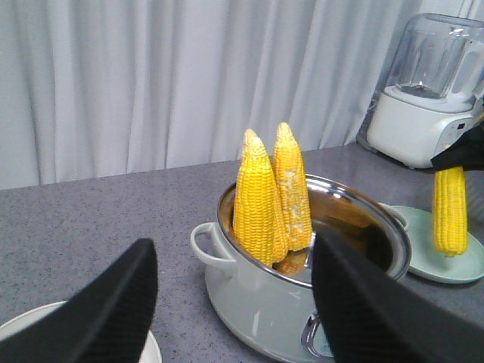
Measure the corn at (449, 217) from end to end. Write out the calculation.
Actual size ≈ 13.6 cm
Edges: (448, 169), (451, 256)
Size in the image = √((451 − 448)² + (256 − 169)²) = 87 px
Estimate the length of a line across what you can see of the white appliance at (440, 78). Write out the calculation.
Actual size ≈ 37.6 cm
Edges: (408, 165), (462, 19)
Size in the image = √((462 − 408)² + (165 − 19)²) = 156 px
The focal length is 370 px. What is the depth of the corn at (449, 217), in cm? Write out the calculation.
Depth = focal length × actual size ÷ size in the image = 370 × 13.6 ÷ 87 = 57.8 cm
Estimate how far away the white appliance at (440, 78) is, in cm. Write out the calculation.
Depth = focal length × actual size ÷ size in the image = 370 × 37.6 ÷ 156 = 89.2 cm
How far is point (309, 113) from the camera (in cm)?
96.6
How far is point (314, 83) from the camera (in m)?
0.92
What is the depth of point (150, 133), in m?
0.76
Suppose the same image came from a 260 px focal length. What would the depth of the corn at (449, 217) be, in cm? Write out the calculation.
Depth = focal length × actual size ÷ size in the image = 260 × 13.6 ÷ 87 = 40.6 cm
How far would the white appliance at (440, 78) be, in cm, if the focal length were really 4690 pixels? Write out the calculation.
Depth = focal length × actual size ÷ size in the image = 4690 × 37.6 ÷ 156 = 1130.4 cm
